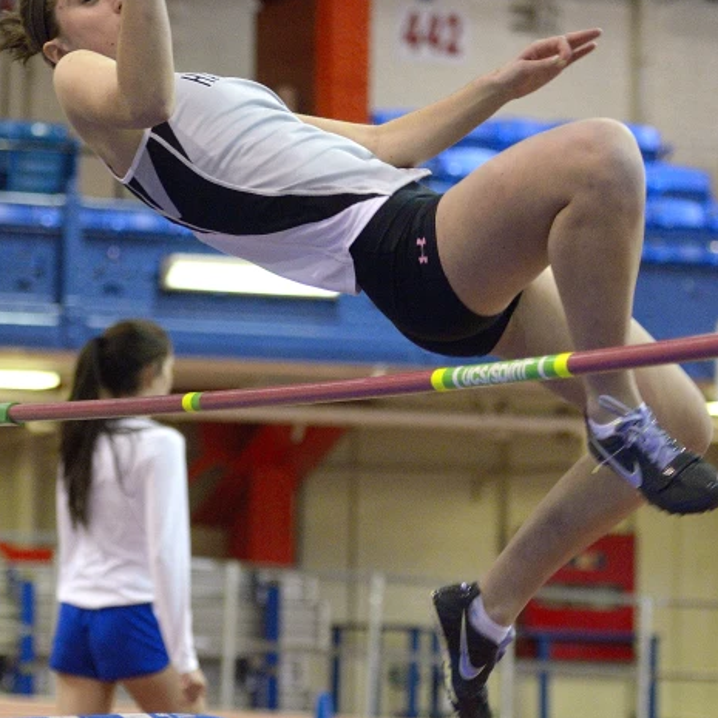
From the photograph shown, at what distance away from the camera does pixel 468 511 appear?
2287 centimetres

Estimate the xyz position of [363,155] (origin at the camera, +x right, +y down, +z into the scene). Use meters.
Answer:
(0.01, -0.30, 4.35)

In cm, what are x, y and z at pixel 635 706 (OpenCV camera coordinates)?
(201, 253, 2168)

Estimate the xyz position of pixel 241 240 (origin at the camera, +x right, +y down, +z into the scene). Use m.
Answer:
(-0.17, -0.18, 4.39)

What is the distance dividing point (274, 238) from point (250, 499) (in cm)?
1744

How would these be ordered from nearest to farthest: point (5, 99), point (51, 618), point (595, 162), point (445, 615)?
point (595, 162) → point (445, 615) → point (51, 618) → point (5, 99)

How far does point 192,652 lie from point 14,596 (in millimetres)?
11505

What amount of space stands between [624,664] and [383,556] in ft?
7.68

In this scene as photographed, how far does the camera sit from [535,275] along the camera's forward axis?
4.03 metres

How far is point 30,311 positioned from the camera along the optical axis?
16130 mm

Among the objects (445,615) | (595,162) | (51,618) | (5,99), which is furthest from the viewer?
(5,99)

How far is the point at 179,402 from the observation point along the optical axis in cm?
454

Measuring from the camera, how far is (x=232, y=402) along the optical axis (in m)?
4.38

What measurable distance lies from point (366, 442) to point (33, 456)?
284cm

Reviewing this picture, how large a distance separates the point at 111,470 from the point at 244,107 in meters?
2.02

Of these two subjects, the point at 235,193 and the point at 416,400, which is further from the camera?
the point at 416,400

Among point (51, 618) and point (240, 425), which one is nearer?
point (51, 618)

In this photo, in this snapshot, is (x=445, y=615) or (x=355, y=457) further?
(x=355, y=457)

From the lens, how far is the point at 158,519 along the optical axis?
6.10 meters

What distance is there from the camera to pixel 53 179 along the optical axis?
60.4 feet

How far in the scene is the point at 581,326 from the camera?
3.94 m

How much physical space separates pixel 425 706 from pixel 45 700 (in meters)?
7.38

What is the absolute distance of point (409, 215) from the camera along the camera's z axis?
4.09 m
